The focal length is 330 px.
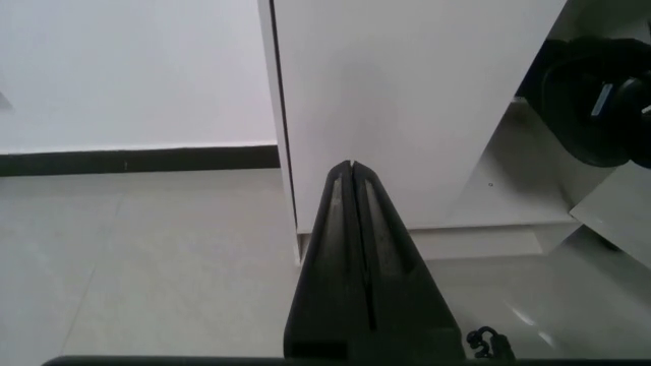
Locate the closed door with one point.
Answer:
[408, 92]

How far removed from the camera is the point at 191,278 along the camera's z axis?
534 mm

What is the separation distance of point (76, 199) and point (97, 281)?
179 millimetres

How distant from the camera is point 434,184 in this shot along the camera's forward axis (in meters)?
0.383

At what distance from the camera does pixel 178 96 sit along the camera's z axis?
53.0 centimetres

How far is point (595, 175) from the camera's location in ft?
1.420

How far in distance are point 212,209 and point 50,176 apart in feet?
1.104

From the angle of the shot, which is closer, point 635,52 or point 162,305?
point 635,52

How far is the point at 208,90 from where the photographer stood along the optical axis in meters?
0.523

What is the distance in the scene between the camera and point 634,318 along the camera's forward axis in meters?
0.510

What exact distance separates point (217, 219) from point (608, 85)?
55.7 centimetres

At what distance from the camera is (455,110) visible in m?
0.297

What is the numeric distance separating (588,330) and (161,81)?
2.488ft

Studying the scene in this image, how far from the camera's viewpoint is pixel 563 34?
0.475 metres

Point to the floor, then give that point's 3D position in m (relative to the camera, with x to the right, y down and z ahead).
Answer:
(142, 265), at (-0.299, 0.131, 0.544)

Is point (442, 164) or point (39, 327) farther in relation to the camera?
point (39, 327)

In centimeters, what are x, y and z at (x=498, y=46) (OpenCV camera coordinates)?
(13.3, -10.7, 24.9)

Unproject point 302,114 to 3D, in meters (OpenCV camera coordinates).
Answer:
(-0.019, -0.063, 0.286)

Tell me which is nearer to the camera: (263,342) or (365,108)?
(365,108)
